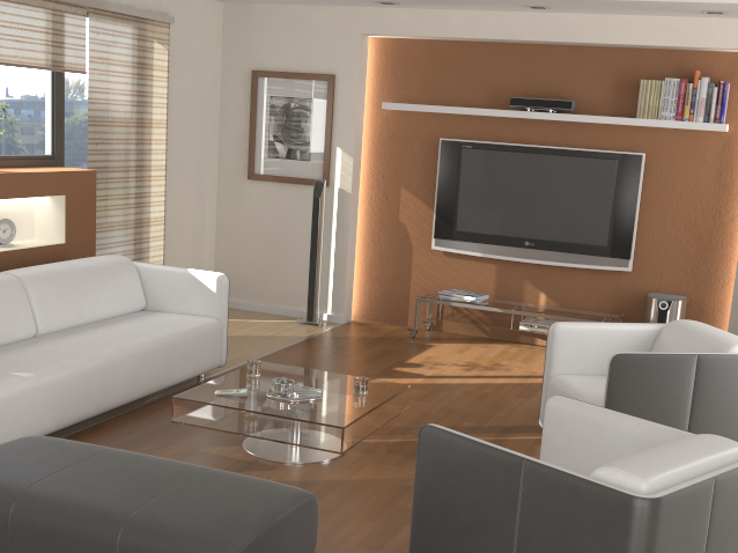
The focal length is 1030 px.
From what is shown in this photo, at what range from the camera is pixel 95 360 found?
17.2ft

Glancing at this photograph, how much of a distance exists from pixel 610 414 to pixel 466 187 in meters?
4.51

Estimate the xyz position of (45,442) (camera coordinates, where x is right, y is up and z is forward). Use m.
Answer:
(-1.26, -0.65, 4.01)

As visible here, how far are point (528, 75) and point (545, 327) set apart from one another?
1939 mm

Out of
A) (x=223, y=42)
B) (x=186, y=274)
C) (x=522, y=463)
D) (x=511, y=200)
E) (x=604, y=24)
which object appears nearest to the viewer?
(x=522, y=463)

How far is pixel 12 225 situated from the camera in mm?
6487

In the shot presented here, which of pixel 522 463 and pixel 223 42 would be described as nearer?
pixel 522 463

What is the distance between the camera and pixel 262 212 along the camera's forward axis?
28.3 ft

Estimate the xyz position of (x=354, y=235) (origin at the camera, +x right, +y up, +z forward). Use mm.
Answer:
(-118, 335, 8493)

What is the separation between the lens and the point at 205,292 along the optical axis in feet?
21.2

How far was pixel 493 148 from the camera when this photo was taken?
8007 mm

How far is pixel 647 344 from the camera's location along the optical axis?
565cm

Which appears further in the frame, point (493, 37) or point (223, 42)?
point (223, 42)

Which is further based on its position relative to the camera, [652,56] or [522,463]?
[652,56]

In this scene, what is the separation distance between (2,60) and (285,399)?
288 cm

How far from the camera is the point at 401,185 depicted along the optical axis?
8.42 m

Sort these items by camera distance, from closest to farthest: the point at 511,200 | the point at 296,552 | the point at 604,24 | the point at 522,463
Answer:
the point at 522,463 < the point at 296,552 < the point at 604,24 < the point at 511,200

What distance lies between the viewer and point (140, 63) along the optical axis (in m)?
7.53

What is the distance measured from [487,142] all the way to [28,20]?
11.3 feet

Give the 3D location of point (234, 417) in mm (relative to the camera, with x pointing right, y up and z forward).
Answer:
(-666, -696, 5054)

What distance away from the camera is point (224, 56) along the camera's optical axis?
8.60 m

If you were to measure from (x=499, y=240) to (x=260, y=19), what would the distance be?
104 inches

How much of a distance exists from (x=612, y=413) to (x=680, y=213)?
4218mm
